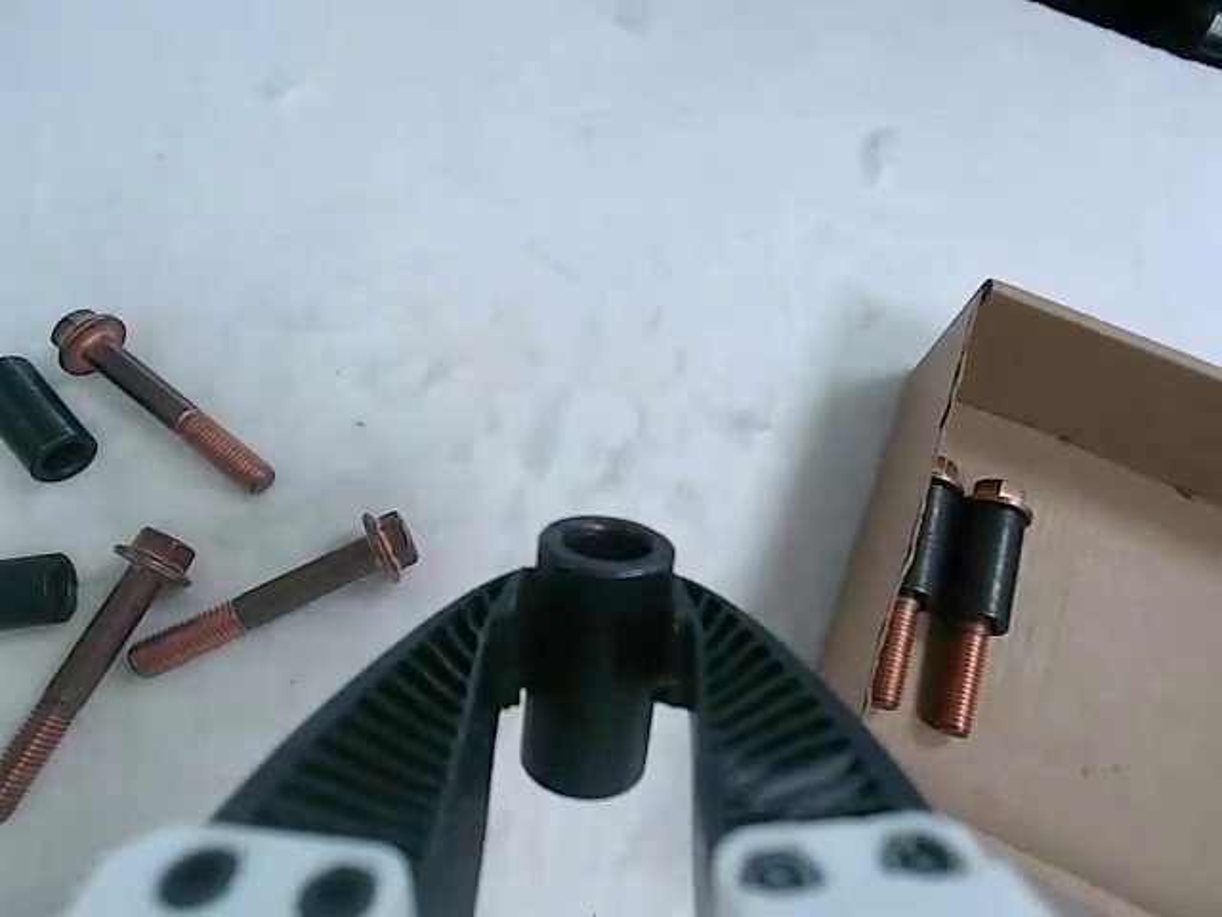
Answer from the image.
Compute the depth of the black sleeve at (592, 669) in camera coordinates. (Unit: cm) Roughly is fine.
12
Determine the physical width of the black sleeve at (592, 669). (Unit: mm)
21
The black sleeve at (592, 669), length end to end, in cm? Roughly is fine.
4
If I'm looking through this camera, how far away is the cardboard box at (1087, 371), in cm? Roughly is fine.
27
